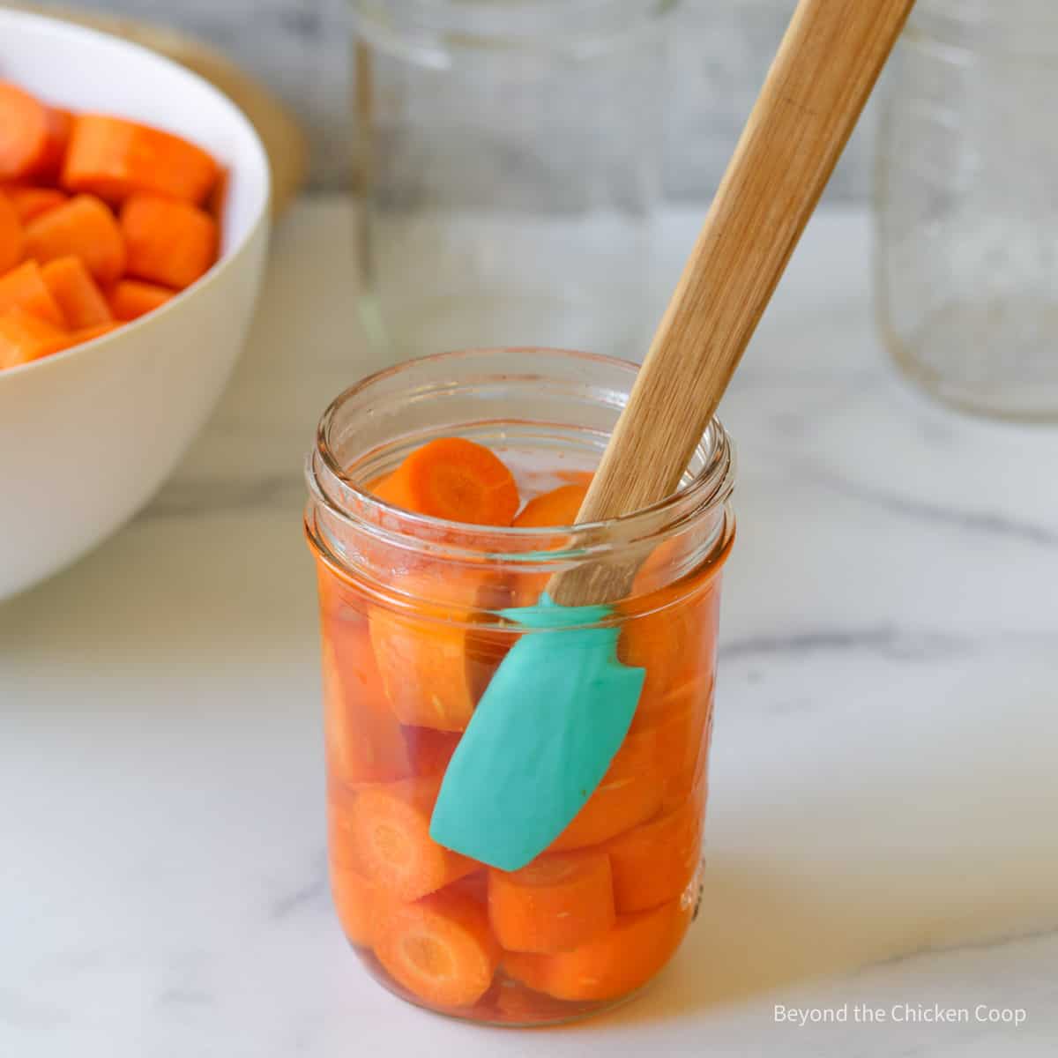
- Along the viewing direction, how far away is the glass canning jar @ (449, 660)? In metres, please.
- About 0.411 m from the camera.
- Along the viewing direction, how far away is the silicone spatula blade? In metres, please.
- About 0.407 m from the camera.
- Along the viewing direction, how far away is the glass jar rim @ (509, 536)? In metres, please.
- About 0.399 m from the camera.
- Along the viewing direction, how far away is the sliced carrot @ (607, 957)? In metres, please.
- About 0.434 m from the camera.
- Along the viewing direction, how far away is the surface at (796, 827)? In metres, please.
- About 0.502 m from the camera.
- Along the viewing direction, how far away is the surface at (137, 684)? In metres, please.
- About 0.548 m from the camera.
